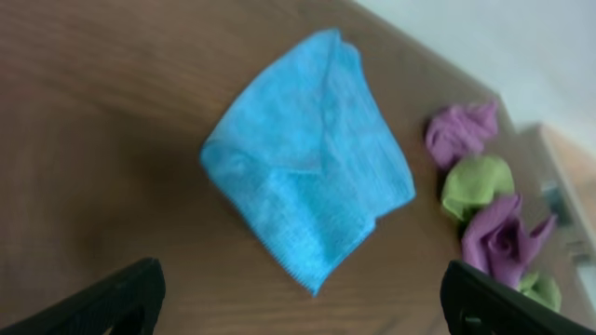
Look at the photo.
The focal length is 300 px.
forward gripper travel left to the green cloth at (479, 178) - 33 centimeters
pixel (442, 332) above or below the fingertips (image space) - below
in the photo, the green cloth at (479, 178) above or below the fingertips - above
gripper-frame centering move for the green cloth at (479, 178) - right by 27 centimeters, down by 14 centimeters
